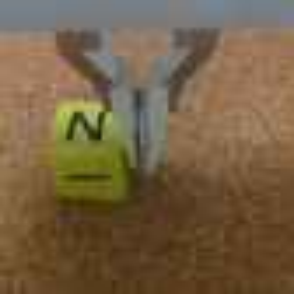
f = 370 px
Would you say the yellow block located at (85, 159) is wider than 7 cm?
Nope
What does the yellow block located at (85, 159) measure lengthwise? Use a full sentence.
The physical length of the yellow block located at (85, 159) comes to roughly 4.6 cm.
